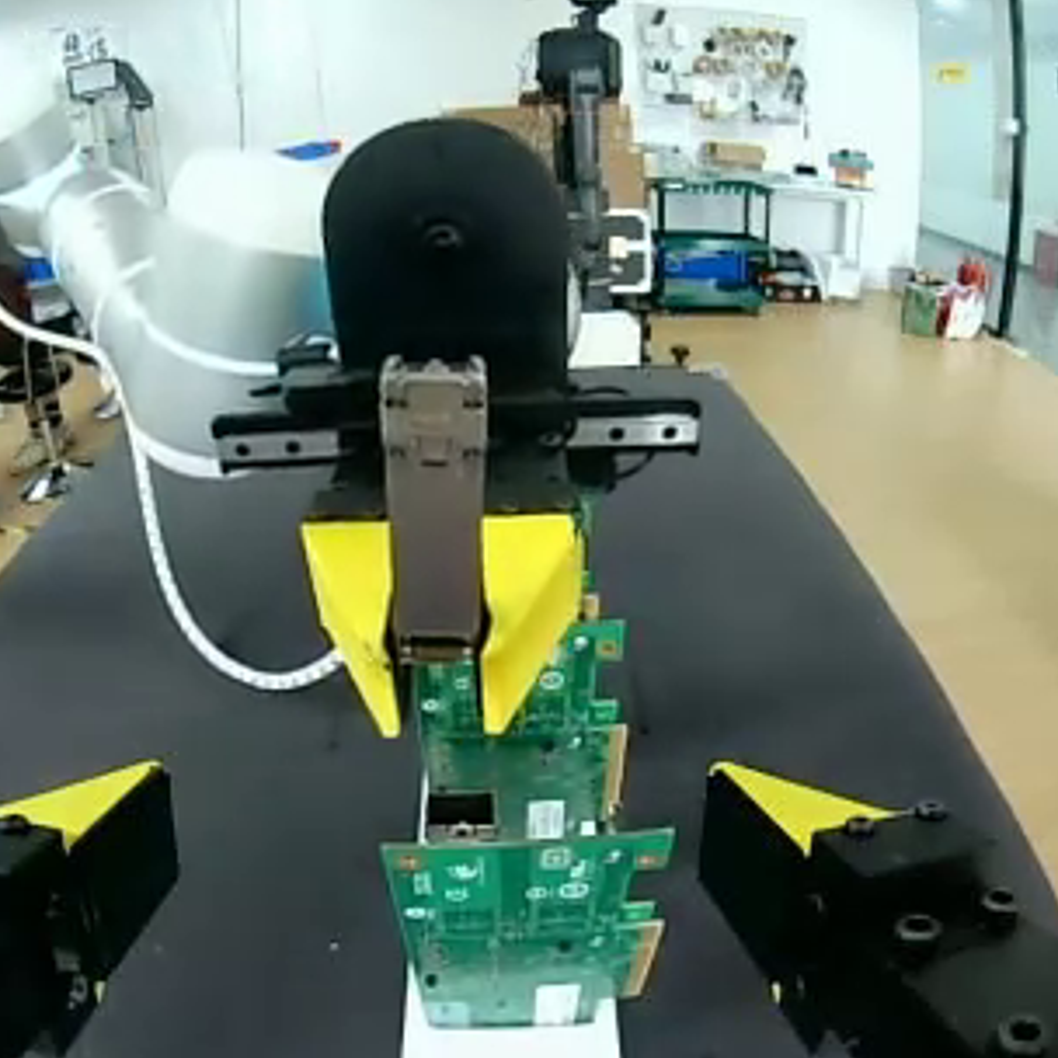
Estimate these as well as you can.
Along the camera's axes, how far is it from the module at (x=433, y=502) to the green port boards at (x=520, y=875) in each of left/right, up/down and forward/back? [metres] Positive means right and up and forward. Format: JSON
Answer: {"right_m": 0.017, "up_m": -0.083, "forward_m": 0.049}
Does the module measure less than 0.03 meters in width? Format: JSON
Answer: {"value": true}
